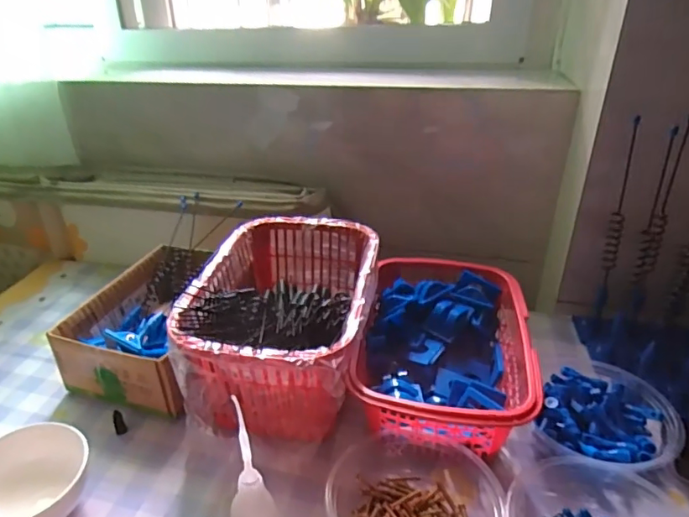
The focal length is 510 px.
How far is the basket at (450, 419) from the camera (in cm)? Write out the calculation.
Opposite edges: (478, 264), (478, 455)
Physical size ≈ 17.6 cm
Apparent size = 455 - 264 = 191 px
Depth = focal length * physical size / apparent size = 510 * 17.6 / 191 = 47.0 cm
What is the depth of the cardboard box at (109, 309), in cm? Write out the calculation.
Opposite edges: (162, 246), (162, 415)
Physical size ≈ 17.7 cm
Apparent size = 415 - 246 = 169 px
Depth = focal length * physical size / apparent size = 510 * 17.7 / 169 = 53.4 cm
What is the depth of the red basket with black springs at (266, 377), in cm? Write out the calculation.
Opposite edges: (272, 216), (274, 468)
Physical size ≈ 24.4 cm
Apparent size = sqrt((274 - 272)^2 + (468 - 216)^2) = 252 px
Depth = focal length * physical size / apparent size = 510 * 24.4 / 252 = 49.4 cm
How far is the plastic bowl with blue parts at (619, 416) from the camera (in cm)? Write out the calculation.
Opposite edges: (544, 396), (685, 437)
Physical size ≈ 12.0 cm
Apparent size = sqrt((685 - 544)^2 + (437 - 396)^2) = 147 px
Depth = focal length * physical size / apparent size = 510 * 12.0 / 147 = 41.6 cm
